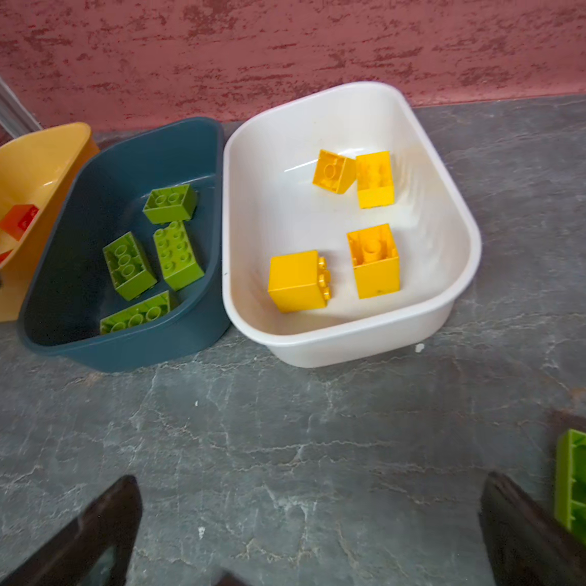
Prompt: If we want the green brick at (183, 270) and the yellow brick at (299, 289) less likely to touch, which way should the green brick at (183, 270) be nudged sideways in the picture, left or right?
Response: left

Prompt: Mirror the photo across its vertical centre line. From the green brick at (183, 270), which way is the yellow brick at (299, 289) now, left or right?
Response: left

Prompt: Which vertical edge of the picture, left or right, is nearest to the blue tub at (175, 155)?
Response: left

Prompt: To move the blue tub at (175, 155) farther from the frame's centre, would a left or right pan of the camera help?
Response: right

